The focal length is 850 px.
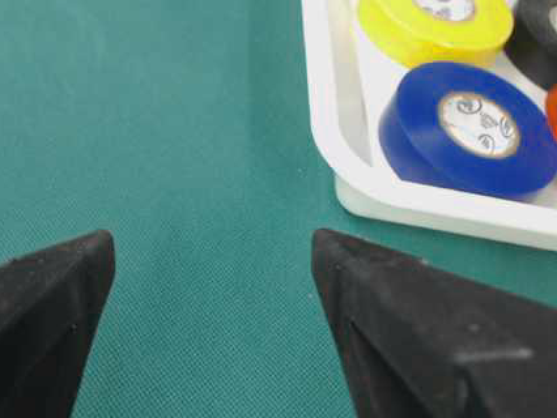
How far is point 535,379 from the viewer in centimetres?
8.3

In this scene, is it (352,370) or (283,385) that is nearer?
(352,370)

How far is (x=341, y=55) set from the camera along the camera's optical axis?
366 mm

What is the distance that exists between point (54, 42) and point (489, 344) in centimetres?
28.8

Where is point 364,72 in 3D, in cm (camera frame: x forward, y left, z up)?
(36.7, -3.6, 5.8)

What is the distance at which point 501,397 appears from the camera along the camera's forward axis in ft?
0.265

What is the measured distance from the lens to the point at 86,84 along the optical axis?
1.085 feet

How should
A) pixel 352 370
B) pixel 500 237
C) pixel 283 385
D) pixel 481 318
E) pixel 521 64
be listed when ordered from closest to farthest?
1. pixel 481 318
2. pixel 352 370
3. pixel 283 385
4. pixel 500 237
5. pixel 521 64

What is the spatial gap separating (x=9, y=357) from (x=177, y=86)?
0.249 meters

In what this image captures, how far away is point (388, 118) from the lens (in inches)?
12.94

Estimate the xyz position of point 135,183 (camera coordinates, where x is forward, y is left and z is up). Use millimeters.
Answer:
(302, 51, 9)

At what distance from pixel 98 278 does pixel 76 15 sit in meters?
0.238

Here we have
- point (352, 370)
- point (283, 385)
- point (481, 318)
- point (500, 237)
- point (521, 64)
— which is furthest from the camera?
point (521, 64)

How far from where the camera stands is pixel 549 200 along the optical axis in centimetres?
34.2

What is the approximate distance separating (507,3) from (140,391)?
27.7 cm

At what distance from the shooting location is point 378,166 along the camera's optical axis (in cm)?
33.0

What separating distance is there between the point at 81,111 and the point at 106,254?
0.181m

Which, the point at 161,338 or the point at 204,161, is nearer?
the point at 161,338

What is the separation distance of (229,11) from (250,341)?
0.170 metres

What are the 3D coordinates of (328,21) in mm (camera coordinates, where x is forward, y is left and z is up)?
(370, -22, 81)

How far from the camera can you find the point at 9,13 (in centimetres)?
34.8

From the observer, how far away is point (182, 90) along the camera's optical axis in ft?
1.111

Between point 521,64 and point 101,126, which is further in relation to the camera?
point 521,64
